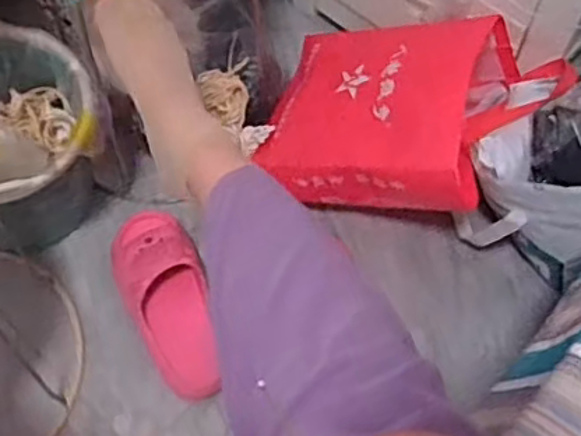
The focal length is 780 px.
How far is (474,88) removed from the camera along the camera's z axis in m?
1.053

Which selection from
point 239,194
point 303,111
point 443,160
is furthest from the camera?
point 303,111

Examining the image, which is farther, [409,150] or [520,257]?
[520,257]

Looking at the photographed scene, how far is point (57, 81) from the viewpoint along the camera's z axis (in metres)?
1.063

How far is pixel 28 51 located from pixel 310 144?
0.393 m

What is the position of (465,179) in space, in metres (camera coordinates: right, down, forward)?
(0.224, -0.050, 0.987)

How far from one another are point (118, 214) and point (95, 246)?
0.070m

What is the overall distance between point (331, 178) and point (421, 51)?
0.696 ft

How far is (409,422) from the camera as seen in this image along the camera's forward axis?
46.7cm

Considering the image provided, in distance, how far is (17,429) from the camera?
1047 mm

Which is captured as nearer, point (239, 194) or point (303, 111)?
point (239, 194)

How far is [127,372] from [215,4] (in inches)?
23.67

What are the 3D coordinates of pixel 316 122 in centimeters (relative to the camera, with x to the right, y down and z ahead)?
(3.7, -13.6, 109.5)

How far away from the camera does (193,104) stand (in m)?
0.782

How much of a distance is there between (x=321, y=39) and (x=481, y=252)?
0.418 metres

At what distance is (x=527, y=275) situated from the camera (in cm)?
114.1

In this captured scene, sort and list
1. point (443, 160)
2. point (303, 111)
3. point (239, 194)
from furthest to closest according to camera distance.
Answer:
point (303, 111) > point (443, 160) > point (239, 194)

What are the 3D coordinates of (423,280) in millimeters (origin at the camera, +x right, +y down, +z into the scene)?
(197, 89, 1159)

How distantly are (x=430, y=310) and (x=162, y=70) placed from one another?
22.14 inches

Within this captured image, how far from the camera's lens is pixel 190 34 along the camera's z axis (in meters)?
1.219

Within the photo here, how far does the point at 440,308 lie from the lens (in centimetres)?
114.4

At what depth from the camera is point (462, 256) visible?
1.170 metres
